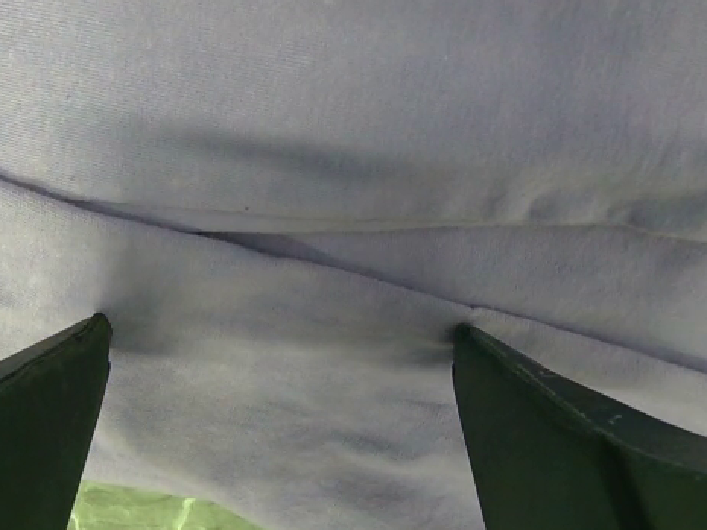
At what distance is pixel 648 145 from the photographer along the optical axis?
12.8cm

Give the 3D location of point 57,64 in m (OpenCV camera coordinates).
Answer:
(-0.064, -0.044, 0.123)

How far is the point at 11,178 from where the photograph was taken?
137mm

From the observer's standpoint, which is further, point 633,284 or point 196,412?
point 196,412

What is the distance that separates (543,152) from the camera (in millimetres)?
130

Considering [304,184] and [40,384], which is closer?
[40,384]

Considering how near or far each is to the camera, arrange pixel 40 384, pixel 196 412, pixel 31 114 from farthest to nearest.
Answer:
pixel 196 412 > pixel 31 114 > pixel 40 384

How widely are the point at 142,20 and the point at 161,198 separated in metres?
0.039

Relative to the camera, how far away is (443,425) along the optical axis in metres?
0.172

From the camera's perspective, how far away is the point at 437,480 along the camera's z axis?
0.184 metres

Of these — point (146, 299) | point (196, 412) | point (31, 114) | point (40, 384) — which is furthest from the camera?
point (196, 412)

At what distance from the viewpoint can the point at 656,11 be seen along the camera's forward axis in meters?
0.116

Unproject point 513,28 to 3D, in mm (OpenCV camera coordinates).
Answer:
(31, -46, 118)

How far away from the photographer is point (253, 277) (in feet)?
0.484

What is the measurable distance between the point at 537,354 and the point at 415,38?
86mm

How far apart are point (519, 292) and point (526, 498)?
0.057 meters

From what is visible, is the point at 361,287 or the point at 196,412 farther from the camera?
the point at 196,412

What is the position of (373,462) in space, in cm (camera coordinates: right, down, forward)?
(0.6, 6.0, 18.1)

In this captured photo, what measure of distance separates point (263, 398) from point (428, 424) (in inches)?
1.87

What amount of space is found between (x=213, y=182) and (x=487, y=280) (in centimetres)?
6.9

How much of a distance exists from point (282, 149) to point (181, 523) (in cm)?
14.4

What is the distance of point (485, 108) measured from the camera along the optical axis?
0.411ft

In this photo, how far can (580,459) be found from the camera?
84 mm
